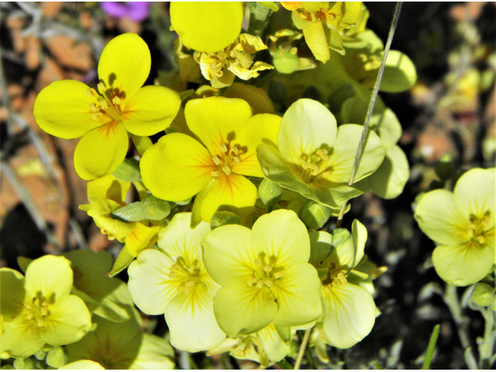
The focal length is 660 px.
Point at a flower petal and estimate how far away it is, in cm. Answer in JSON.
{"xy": [297, 182], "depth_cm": 9.3}
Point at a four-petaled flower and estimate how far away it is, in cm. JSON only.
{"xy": [108, 108], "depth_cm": 9.8}
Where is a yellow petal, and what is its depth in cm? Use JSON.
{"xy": [176, 167], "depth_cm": 9.5}
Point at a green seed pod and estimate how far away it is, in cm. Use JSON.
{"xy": [315, 215], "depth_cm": 9.4}
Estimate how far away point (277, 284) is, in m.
0.09
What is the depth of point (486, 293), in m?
0.10
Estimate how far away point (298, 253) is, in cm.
9.1
